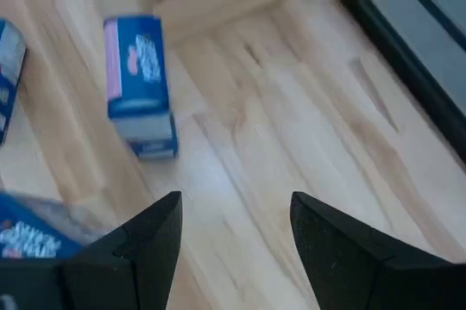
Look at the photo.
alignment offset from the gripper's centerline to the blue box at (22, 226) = Left 11.3 cm; down 3.2 cm
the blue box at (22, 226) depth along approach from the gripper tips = 3.0 cm
